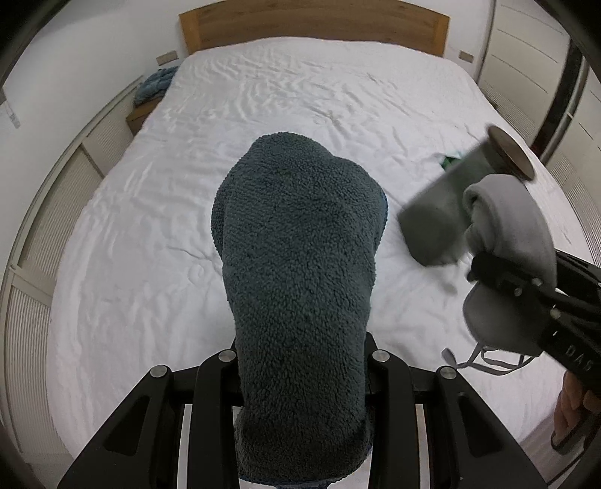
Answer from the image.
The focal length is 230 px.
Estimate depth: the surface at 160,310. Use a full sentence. The surface at 160,310 appears at a camera distance of 9.9 in.
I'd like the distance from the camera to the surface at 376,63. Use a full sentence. Looking through the camera, the surface at 376,63 is about 25.9 in away.
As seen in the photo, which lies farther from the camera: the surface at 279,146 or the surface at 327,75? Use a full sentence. Looking at the surface at 279,146 and the surface at 327,75, the one further back is the surface at 327,75.
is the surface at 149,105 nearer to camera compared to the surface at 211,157 no
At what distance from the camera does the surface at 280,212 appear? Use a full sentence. The camera is separated from the surface at 280,212 by 2.5 in.
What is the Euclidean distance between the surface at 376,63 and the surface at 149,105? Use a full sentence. The Euclidean distance from the surface at 376,63 to the surface at 149,105 measures 42.2 in.
